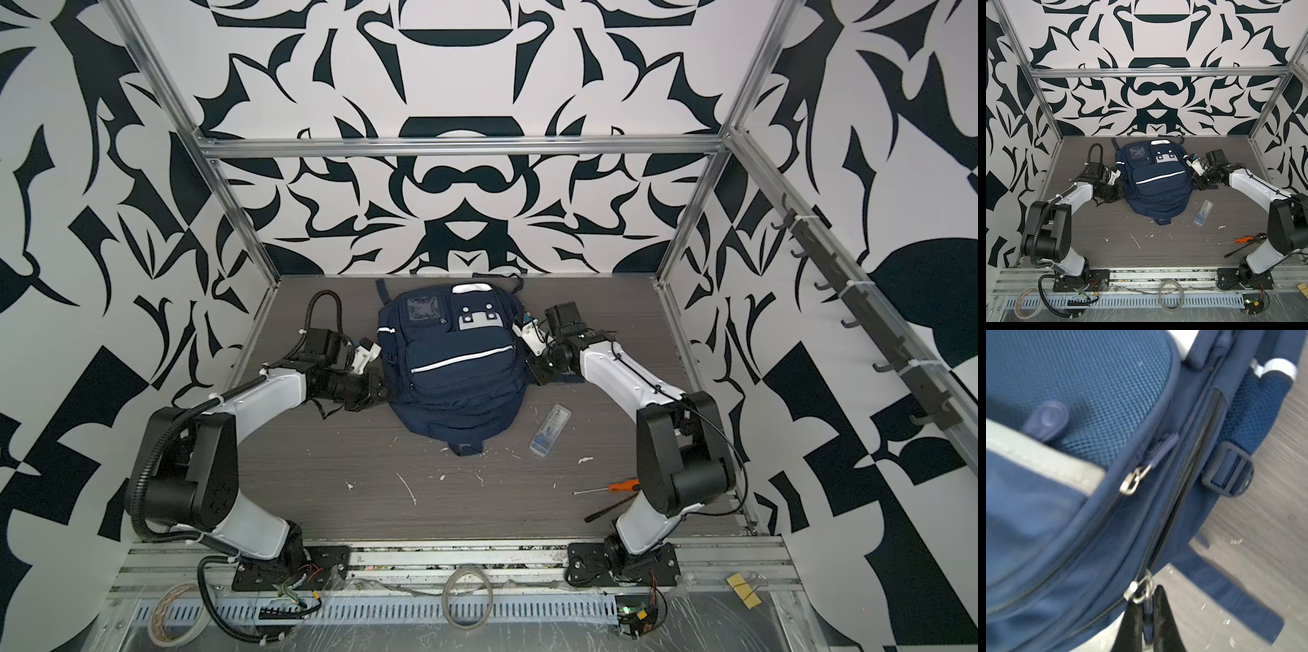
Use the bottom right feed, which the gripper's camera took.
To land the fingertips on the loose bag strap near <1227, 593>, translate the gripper 7.6 centimeters to the right, 7.9 centimeters down and 5.4 centimeters forward.
